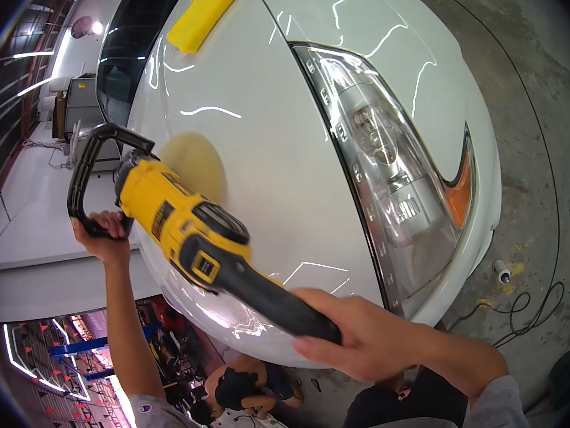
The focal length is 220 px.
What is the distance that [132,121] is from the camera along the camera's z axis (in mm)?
830

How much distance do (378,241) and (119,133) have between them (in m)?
0.405

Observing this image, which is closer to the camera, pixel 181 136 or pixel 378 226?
pixel 378 226

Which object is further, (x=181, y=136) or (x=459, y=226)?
(x=181, y=136)

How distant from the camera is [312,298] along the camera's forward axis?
192 mm

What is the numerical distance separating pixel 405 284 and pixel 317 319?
0.271m

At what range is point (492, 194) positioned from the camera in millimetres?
277

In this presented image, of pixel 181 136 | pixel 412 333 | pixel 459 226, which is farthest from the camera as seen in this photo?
pixel 181 136

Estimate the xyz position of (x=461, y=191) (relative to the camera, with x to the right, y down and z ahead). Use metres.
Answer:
(0.268, -0.035, 0.251)

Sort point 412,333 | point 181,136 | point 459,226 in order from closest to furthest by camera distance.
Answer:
point 412,333 → point 459,226 → point 181,136

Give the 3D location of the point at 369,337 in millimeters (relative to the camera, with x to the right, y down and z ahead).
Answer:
(67, 99, 146)

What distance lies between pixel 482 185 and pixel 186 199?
0.450m

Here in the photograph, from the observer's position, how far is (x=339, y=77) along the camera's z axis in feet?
0.834

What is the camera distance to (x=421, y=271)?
360 millimetres

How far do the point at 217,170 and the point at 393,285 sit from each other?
361 mm

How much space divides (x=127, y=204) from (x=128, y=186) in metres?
0.025

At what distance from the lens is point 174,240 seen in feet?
0.660

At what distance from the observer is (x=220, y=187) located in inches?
14.27

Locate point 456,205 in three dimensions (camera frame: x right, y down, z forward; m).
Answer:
(0.263, -0.013, 0.259)

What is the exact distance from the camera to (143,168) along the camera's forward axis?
246 mm

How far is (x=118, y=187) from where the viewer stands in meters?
0.241

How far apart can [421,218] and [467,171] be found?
11.3cm

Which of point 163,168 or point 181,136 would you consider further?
point 181,136
